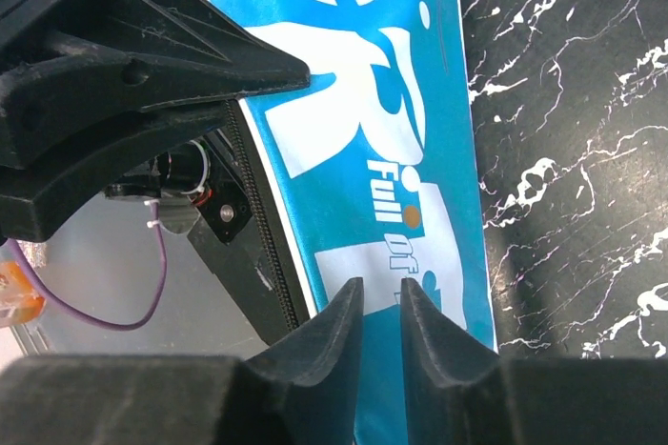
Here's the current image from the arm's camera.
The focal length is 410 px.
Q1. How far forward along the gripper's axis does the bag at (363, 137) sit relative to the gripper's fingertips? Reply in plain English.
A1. 0.073 metres ahead.

